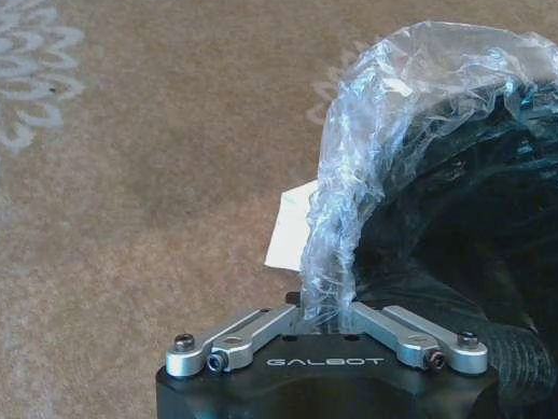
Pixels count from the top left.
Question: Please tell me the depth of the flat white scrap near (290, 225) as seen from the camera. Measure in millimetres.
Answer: 508

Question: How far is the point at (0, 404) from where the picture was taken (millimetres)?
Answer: 372

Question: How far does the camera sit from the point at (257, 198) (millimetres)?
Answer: 521

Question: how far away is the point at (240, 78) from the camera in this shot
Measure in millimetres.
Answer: 611

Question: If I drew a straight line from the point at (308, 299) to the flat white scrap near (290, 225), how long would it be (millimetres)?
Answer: 334

